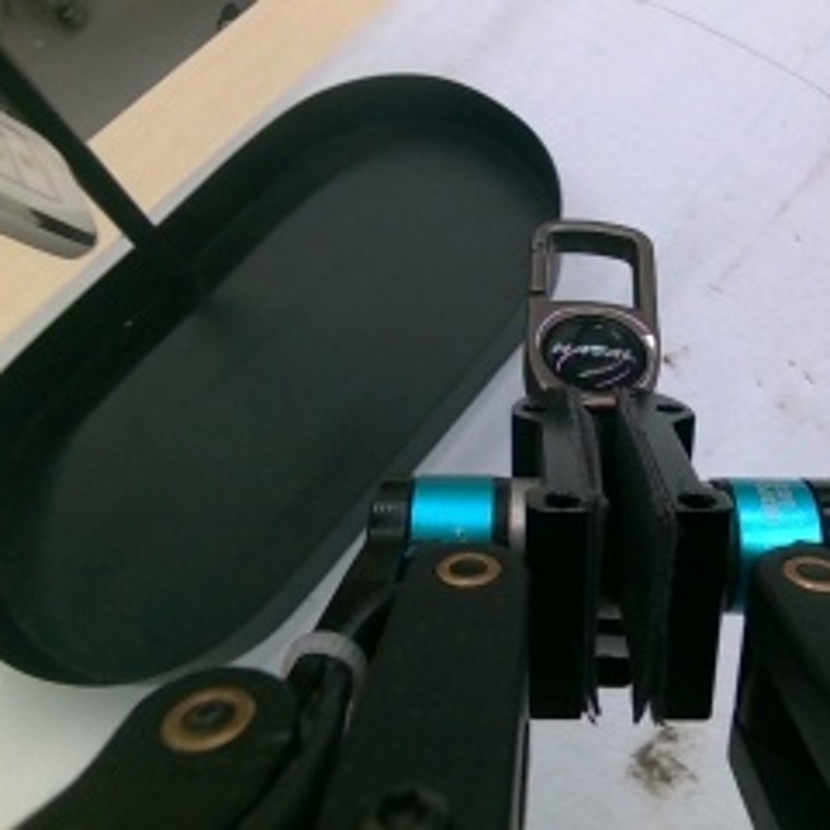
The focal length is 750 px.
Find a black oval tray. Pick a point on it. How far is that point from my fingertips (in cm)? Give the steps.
Where the fingertips would meet: at (586, 464), depth ≈ 11.4 cm
Black oval tray: at (50, 503), depth ≈ 31.1 cm
Forward = object depth - fingertip depth = 31.1 - 11.4 = 19.7 cm
Right of the fingertips ≈ -20.7 cm
Down from the fingertips ≈ 2.9 cm
Straight-line distance = √(forward² + right² + down²) = √(19.7² + (-20.7)² + 2.9²) = 28.7 cm
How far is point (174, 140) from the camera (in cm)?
40.3
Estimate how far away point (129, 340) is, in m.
0.336
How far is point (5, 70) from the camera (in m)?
0.218
